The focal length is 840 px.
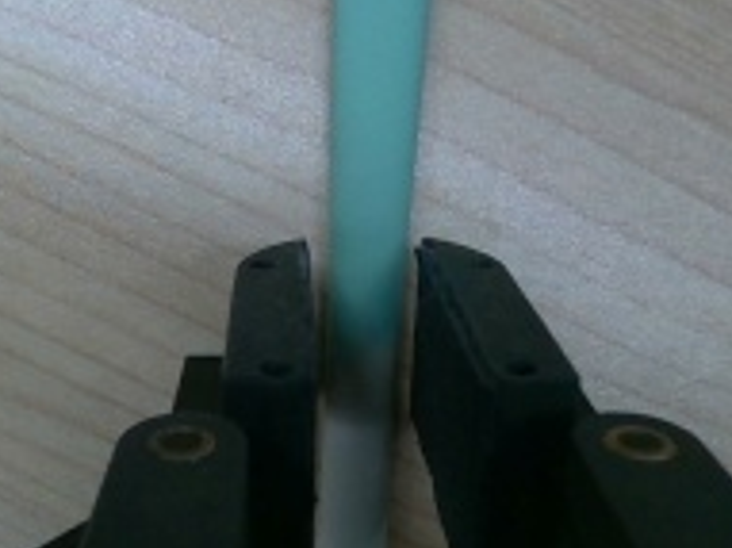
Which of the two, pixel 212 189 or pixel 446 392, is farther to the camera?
pixel 212 189

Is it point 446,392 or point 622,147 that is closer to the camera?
point 446,392

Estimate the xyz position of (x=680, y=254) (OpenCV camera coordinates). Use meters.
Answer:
(0.043, -0.003, 0.120)

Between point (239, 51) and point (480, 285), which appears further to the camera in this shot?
point (239, 51)

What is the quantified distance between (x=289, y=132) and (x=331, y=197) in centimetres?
1.9

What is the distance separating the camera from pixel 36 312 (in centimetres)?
11.1

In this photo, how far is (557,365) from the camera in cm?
7.6

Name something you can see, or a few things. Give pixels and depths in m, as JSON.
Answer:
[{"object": "handle", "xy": [377, 44], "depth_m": 0.090}]

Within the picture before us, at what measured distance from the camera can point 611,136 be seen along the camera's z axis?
0.118 metres

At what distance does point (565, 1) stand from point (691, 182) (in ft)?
0.100

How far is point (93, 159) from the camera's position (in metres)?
0.111

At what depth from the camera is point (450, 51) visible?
0.116 m

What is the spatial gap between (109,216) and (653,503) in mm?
78

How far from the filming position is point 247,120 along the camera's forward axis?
113 mm

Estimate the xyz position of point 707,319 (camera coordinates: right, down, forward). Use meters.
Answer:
(0.047, 0.006, 0.120)

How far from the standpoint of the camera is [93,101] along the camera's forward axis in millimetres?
111

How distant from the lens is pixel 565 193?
0.118 metres

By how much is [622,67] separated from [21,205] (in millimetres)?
85
